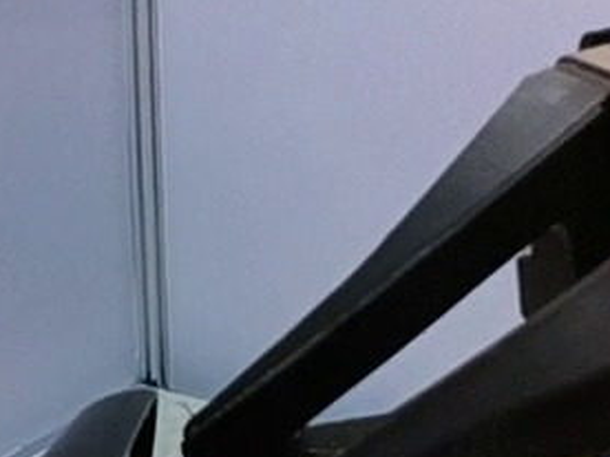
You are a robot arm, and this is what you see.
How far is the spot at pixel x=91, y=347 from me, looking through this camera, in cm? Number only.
90.8
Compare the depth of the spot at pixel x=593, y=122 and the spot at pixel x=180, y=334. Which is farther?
spot at pixel x=180, y=334
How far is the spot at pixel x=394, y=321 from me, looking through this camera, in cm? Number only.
9.5
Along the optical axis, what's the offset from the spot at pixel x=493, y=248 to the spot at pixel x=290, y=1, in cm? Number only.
75.5
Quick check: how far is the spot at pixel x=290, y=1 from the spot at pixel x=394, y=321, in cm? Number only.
80.4
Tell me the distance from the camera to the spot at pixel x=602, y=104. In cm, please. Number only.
9.5
